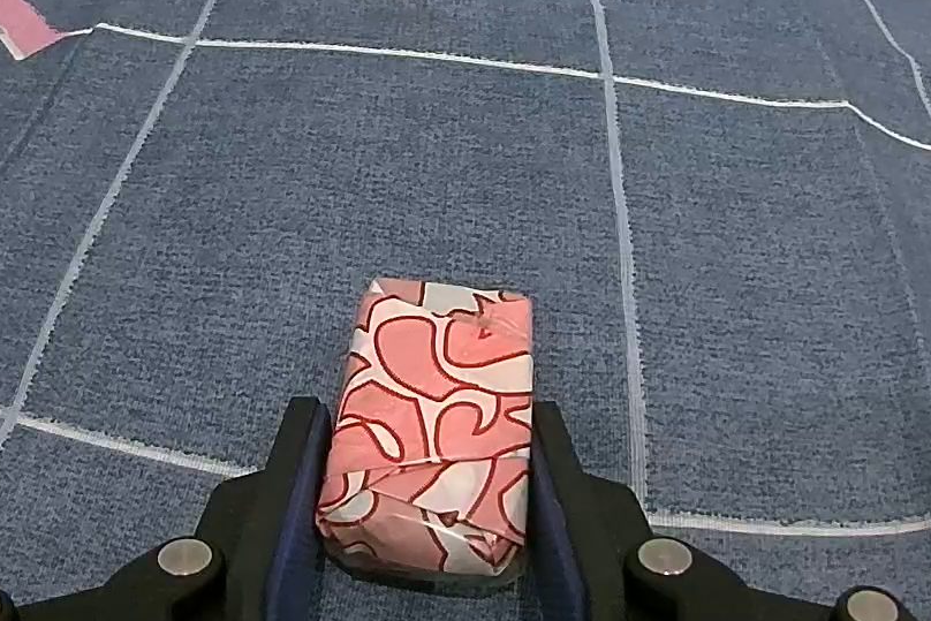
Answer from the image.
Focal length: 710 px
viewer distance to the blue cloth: 16.4 cm
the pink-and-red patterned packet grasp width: 3.0 cm
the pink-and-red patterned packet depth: 10.6 cm
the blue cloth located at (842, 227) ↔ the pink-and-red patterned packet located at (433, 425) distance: 12.8 cm
